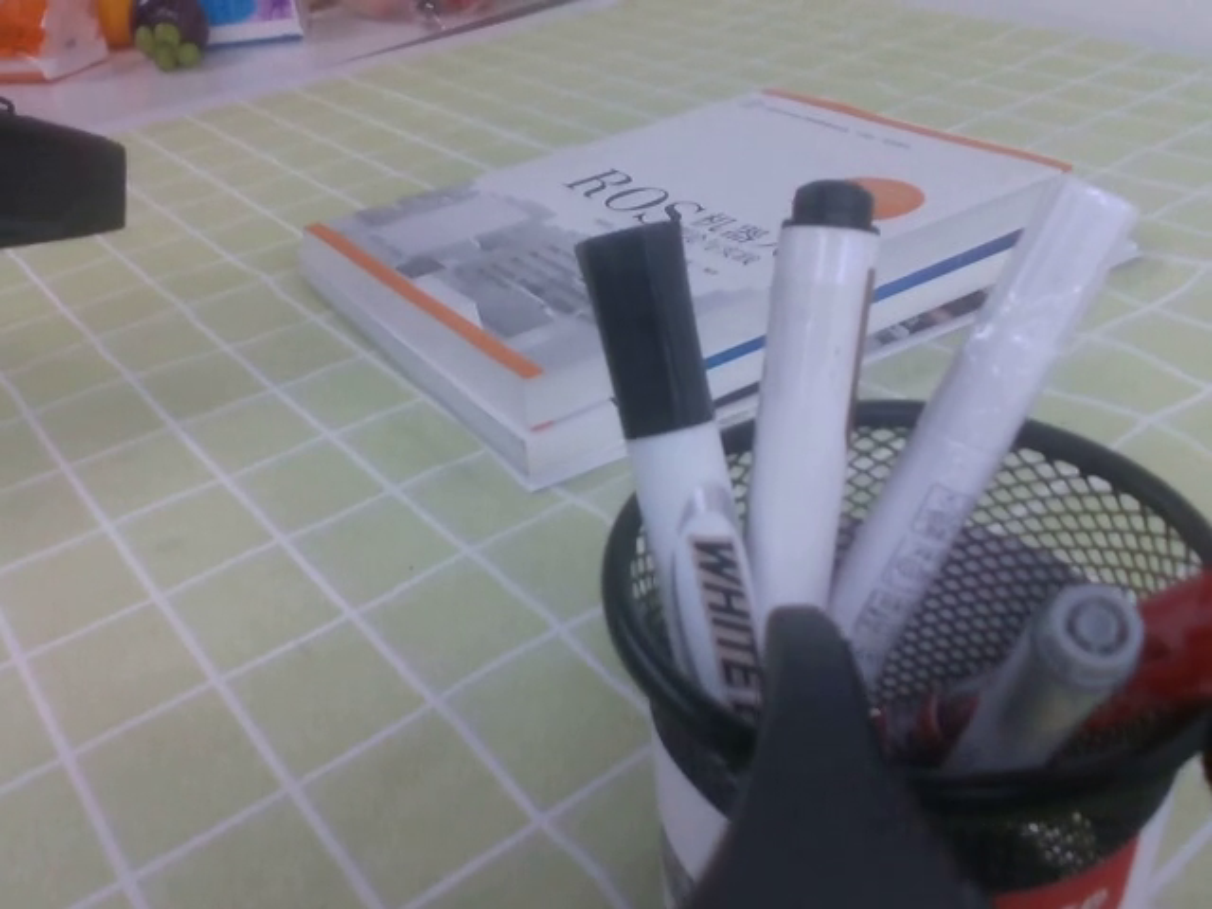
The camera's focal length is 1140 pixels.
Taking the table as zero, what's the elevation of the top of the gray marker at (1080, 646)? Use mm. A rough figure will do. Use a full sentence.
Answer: Measured up from the table, the highest point of the gray marker at (1080, 646) is at 133 millimeters.
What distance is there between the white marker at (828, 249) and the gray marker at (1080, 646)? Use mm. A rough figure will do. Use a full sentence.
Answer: A straight line from the white marker at (828, 249) to the gray marker at (1080, 646) would be 93 millimeters long.
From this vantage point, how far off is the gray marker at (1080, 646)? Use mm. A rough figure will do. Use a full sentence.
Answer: The gray marker at (1080, 646) lies at roughly 105 millimeters from the camera.
